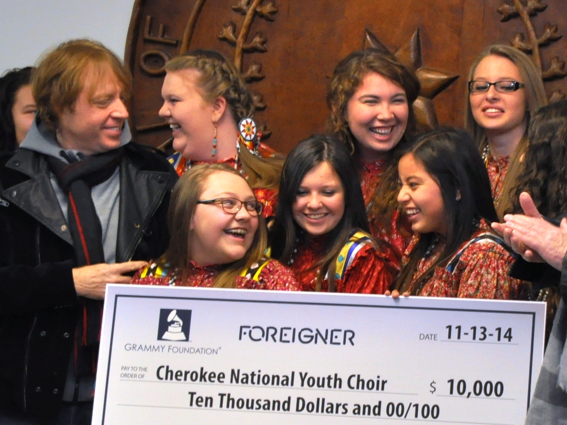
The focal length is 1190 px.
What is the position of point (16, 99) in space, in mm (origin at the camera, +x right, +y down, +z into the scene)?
(-936, -397, 4300)

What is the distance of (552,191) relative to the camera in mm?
2898

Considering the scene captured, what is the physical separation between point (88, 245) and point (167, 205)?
25 cm

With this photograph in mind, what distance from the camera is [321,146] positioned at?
3116 mm

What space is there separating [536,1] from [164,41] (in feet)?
4.62

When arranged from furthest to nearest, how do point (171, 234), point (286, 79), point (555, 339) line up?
point (286, 79) > point (171, 234) > point (555, 339)

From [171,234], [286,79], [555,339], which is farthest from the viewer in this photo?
[286,79]

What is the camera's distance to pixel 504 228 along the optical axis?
8.39 ft

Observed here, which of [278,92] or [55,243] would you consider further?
[278,92]

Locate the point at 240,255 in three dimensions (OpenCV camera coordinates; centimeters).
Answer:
(-11, 11, 307)

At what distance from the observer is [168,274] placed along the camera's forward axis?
3166 mm

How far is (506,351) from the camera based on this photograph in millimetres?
2738

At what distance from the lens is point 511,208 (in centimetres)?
306

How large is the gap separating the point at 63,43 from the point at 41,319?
849 mm

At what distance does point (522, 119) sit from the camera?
342 centimetres

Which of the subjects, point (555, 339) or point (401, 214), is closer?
point (555, 339)

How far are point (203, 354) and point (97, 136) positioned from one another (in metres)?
0.82

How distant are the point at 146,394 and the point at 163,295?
9.6 inches

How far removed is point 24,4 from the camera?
187 inches

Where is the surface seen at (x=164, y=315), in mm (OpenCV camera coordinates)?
(-287, 252, 2925)

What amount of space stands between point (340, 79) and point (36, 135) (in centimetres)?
88

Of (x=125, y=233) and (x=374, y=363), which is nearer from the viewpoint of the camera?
(x=374, y=363)

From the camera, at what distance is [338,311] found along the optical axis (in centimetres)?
283
